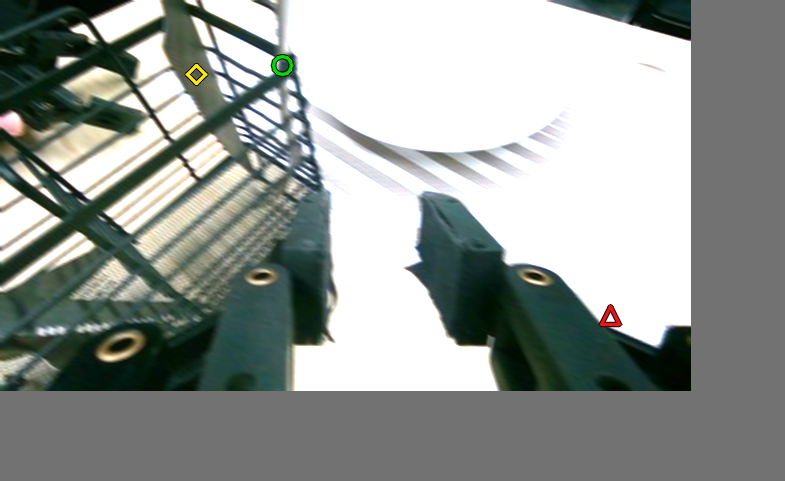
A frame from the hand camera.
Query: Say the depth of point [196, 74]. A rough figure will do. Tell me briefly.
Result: Looks like 19 cm.
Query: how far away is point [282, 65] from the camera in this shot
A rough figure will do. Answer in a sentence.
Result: The camera is 14 cm from point [282, 65].
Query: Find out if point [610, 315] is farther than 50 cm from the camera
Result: No
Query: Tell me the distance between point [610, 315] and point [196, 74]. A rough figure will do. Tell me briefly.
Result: roughly 27 cm
